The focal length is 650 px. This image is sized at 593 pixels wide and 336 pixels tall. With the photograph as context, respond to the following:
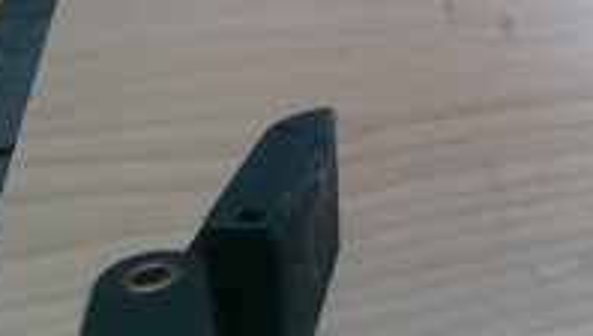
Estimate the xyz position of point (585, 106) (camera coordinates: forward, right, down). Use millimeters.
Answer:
(208, 98, -21)

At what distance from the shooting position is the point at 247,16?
0.255m

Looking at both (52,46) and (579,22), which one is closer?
(579,22)

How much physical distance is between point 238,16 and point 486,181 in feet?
0.387

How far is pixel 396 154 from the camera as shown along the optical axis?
207 millimetres

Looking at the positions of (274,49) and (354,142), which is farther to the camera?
(274,49)

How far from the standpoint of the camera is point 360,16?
9.76 inches

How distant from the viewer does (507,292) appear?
0.174m

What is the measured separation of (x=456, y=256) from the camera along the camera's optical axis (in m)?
0.183

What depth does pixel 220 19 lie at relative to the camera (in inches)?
10.02

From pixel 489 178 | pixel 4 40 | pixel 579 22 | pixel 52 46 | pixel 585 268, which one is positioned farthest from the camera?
pixel 4 40

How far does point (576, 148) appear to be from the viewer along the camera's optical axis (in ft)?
0.652

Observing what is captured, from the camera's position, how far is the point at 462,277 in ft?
0.586

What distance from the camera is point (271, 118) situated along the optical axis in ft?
0.729

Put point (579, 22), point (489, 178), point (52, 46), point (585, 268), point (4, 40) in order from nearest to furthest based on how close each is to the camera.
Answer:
point (585, 268) < point (489, 178) < point (579, 22) < point (52, 46) < point (4, 40)

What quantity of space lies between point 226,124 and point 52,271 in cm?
6.6

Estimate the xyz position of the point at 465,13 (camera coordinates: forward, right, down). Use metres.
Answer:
(0.242, 0.065, -0.060)

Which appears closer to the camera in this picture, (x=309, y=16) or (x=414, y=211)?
(x=414, y=211)

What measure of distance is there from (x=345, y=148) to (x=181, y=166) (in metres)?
0.052

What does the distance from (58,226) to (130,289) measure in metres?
0.145

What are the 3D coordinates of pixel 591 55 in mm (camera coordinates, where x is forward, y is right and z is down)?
(222, 108, -41)

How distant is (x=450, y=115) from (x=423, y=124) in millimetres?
10

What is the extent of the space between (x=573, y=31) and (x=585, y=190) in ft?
0.242
